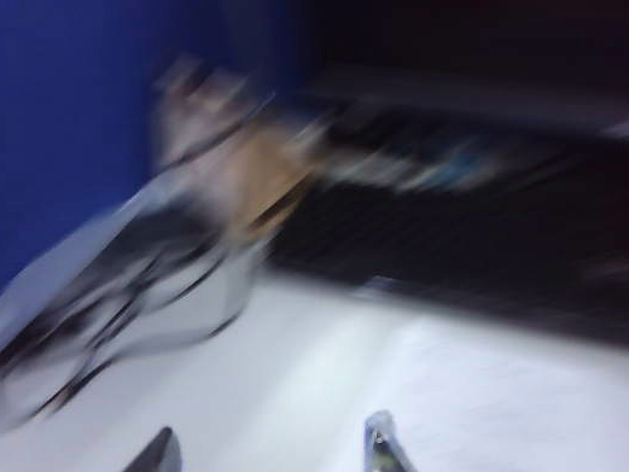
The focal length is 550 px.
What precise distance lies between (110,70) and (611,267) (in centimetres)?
50.0

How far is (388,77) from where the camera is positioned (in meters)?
0.493

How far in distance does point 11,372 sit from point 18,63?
0.286 m

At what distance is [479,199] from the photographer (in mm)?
499

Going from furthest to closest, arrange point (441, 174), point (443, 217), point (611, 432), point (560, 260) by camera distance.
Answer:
point (441, 174)
point (443, 217)
point (560, 260)
point (611, 432)

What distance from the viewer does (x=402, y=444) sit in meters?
0.386

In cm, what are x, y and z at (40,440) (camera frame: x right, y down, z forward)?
(-22.3, 16.6, 45.8)

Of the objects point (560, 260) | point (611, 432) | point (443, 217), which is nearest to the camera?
point (611, 432)

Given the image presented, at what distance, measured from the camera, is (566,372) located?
1.313ft

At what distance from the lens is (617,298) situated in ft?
1.303

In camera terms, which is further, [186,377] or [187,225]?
[187,225]

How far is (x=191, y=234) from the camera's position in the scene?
1.989ft

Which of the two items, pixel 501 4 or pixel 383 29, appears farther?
pixel 383 29

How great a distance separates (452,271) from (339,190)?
0.529 ft

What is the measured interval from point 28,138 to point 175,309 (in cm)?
21.3

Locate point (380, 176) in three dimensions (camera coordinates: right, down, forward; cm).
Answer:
(7.0, -6.3, 57.8)

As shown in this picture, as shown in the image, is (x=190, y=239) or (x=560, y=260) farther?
(x=190, y=239)

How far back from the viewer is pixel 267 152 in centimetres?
55.8

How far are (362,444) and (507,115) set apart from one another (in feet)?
0.935

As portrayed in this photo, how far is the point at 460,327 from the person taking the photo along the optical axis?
45.2cm

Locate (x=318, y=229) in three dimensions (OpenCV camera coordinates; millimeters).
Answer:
(4, -6, 535)

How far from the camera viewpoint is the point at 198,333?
1.691ft

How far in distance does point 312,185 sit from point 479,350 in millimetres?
250
